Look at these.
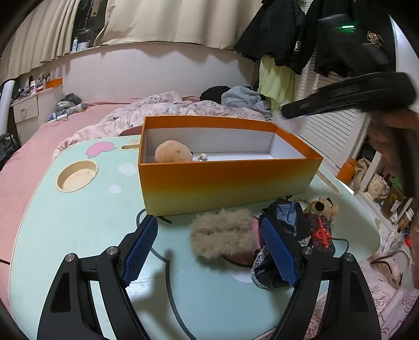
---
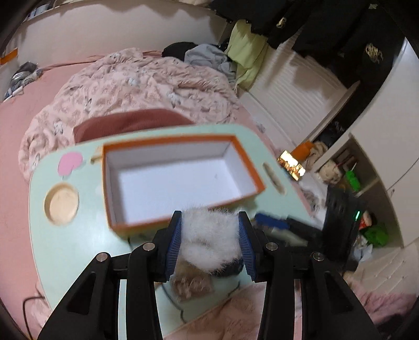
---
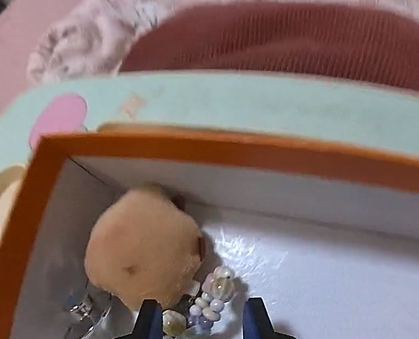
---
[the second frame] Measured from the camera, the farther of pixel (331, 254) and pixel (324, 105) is pixel (324, 105).
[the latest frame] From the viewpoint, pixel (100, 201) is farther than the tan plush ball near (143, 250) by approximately 4.0 cm.
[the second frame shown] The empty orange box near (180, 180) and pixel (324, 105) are 83.6 cm apart.
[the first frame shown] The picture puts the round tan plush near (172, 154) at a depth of 20.5 cm.
